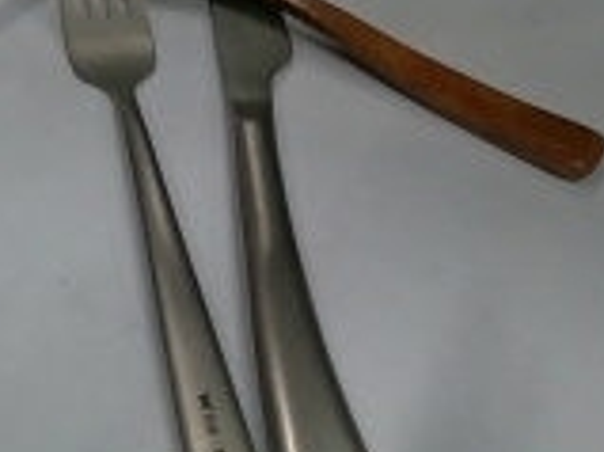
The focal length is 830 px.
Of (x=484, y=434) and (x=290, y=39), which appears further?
(x=290, y=39)

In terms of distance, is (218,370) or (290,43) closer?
(218,370)

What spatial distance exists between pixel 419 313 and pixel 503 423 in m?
0.028

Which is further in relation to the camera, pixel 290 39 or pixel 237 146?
pixel 290 39

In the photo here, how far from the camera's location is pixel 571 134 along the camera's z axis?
21.3 cm

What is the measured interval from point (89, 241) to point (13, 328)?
2.7cm

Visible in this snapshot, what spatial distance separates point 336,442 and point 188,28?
13.1cm

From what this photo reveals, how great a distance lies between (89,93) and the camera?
0.211 m

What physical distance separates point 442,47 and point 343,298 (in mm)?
99

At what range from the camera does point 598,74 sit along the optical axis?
0.798ft

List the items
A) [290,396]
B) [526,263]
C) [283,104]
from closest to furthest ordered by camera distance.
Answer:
[290,396]
[526,263]
[283,104]

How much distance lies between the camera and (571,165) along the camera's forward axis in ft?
0.681

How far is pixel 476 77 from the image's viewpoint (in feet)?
0.770

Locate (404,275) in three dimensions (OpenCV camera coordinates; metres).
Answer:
(0.022, 0.011, 0.185)

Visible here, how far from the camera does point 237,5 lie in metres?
0.238

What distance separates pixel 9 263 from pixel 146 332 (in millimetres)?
34

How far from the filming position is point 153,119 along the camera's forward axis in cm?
20.7

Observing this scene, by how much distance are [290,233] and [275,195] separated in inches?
0.43

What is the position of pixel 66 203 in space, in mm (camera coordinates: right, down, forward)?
(-54, -5, 186)

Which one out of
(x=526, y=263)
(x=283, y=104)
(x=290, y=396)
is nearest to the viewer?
(x=290, y=396)

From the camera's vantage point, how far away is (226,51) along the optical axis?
22.4cm

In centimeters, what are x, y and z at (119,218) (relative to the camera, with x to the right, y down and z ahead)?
(-4.2, -0.2, 18.5)

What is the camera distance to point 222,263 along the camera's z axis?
0.179 m
